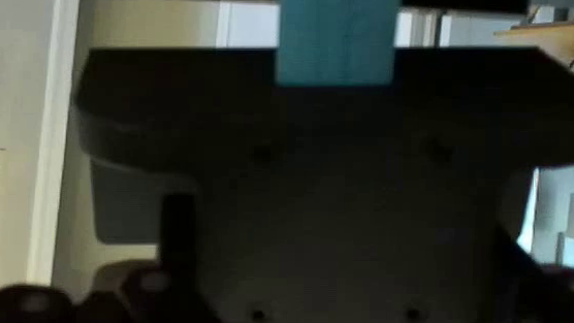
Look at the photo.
viewer distance to the spot at pixel (331, 85) (mm): 138
depth reading for the spot at pixel (499, 304) (mm): 142
camera-to-spot at pixel (150, 199) distance (mm): 149
the spot at pixel (19, 37) ↔ the spot at pixel (499, 304) distance (mm): 2705
range to the spot at pixel (36, 213) (mm): 2738
